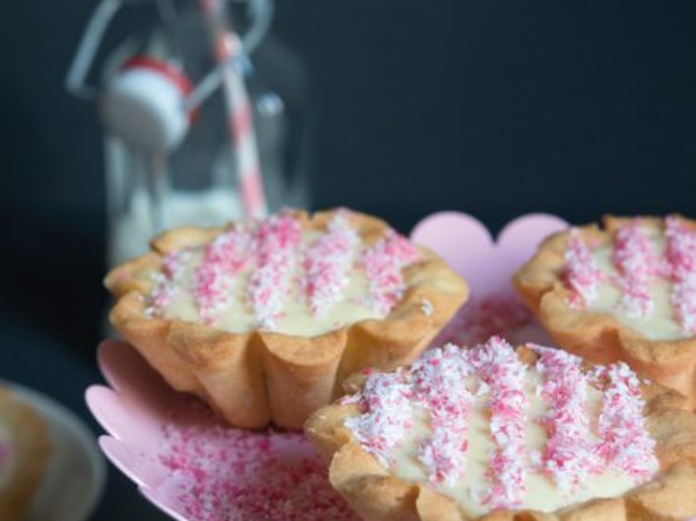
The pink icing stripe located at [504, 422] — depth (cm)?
Roughly 54.0 centimeters.

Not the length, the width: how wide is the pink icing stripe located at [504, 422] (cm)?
Roughly 0.9 centimeters.

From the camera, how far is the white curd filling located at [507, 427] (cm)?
Roughly 53.8 centimeters.

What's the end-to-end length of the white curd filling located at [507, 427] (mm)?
Roughly 71 millimeters.

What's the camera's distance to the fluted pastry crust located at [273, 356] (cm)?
Roughly 57.6 centimeters.

